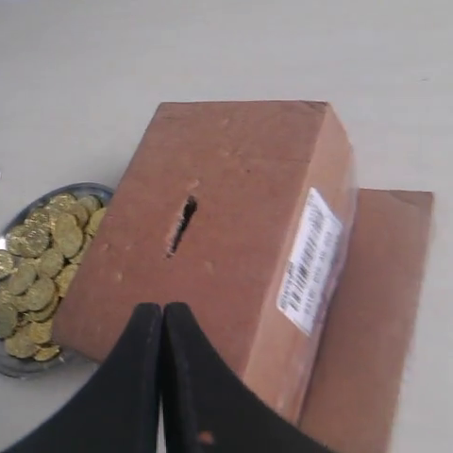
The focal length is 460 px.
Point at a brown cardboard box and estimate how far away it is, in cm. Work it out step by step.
Pixel: (202, 228)
Edge pixels: (113, 200), (329, 268)
Span in pixels = √((329 − 113)² + (268 − 200)²) = 226 px
Real span ≈ 14.9 cm
Distance from the camera = focal length × real span ÷ span in pixels = 460 × 14.9 ÷ 226 = 30.3 cm
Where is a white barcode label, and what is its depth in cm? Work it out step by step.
Pixel: (319, 228)
Edge pixels: (292, 321), (326, 205)
Span in pixels = √((326 − 292)² + (321 − 205)²) = 121 px
Real span ≈ 7.4 cm
Distance from the camera = focal length × real span ÷ span in pixels = 460 × 7.4 ÷ 121 = 28.1 cm
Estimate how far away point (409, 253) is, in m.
0.320
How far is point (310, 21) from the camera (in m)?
0.492
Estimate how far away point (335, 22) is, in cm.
47.4
